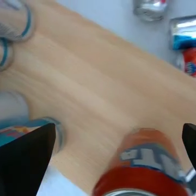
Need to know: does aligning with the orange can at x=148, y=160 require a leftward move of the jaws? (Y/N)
N
